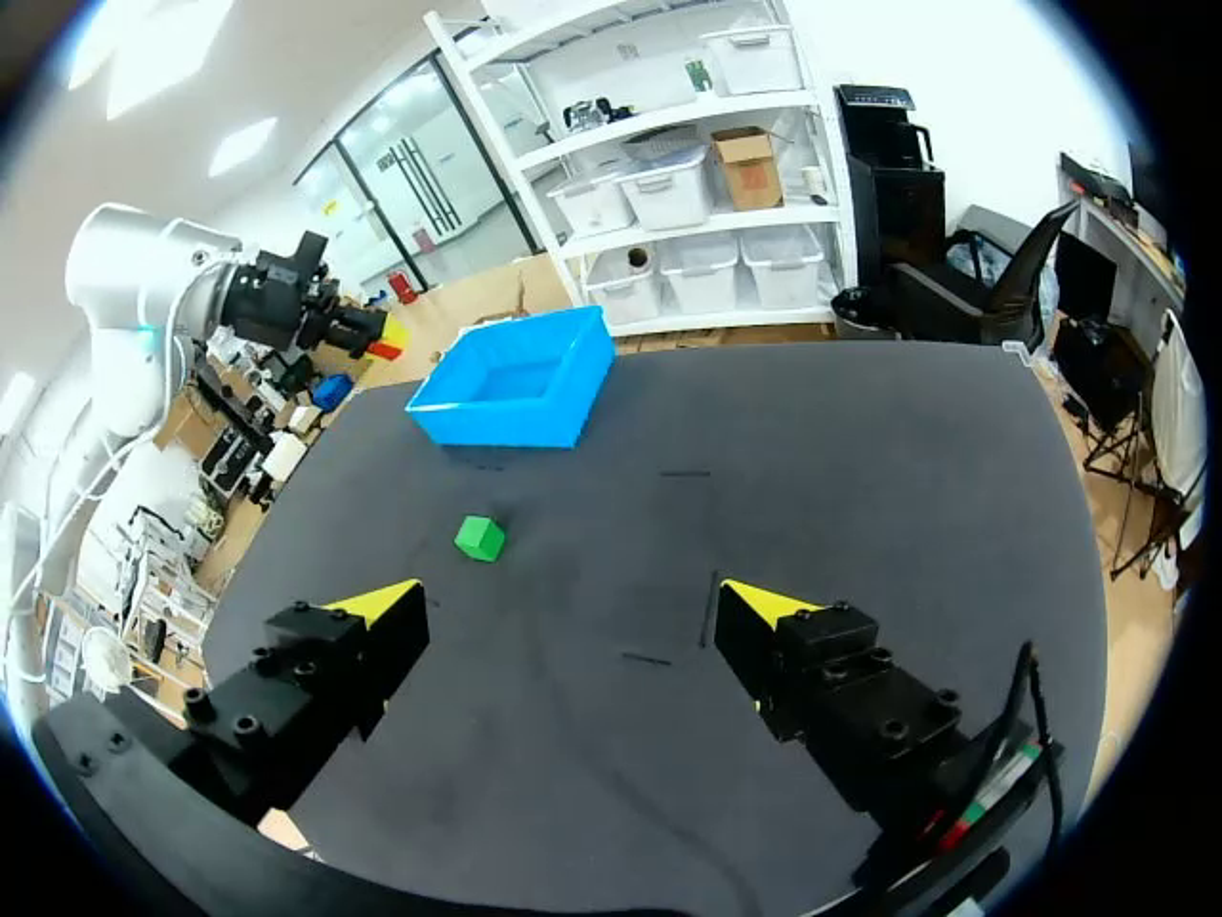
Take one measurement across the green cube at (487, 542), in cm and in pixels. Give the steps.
Actual size ≈ 4.6 cm
Endpoints: (460, 526), (503, 551)
Size in the image = √((503 - 460)² + (551 - 526)²) = 50 px
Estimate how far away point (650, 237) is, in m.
1.279
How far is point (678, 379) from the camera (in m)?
0.427
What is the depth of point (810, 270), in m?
1.173
